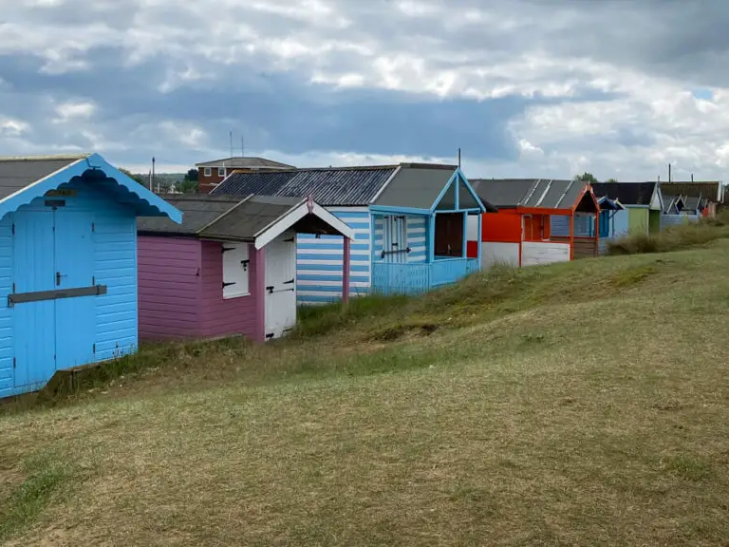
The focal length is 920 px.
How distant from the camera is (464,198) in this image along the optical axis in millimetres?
27987

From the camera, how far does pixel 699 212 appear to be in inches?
2594

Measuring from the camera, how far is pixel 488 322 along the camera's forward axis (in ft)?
53.7

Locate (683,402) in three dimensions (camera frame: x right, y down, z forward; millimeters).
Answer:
(2773, 1117, 8034)

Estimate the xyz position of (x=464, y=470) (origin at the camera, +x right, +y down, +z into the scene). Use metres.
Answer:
(0.69, 1.36, 6.33)

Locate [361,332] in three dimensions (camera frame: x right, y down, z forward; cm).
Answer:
(-6, 114, 1757)

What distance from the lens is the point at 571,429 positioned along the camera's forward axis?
23.6ft

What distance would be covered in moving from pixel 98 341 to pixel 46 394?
190cm

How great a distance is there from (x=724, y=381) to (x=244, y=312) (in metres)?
10.6

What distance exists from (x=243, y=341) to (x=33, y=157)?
454 centimetres

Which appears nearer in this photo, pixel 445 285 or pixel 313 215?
pixel 313 215

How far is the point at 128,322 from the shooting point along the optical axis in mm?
14098

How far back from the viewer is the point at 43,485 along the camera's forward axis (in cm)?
645

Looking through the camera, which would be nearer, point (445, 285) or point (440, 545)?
point (440, 545)

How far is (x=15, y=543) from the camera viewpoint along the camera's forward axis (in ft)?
18.5

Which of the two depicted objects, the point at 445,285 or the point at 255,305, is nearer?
the point at 255,305

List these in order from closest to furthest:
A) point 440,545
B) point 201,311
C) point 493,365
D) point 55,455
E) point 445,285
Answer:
point 440,545 < point 55,455 < point 493,365 < point 201,311 < point 445,285

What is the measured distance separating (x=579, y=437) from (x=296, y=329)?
39.7 feet

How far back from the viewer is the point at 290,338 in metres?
18.2

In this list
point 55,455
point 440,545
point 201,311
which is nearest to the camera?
point 440,545

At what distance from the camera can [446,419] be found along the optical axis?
7569 mm

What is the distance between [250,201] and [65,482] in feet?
38.0

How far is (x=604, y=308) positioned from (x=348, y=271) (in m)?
7.69
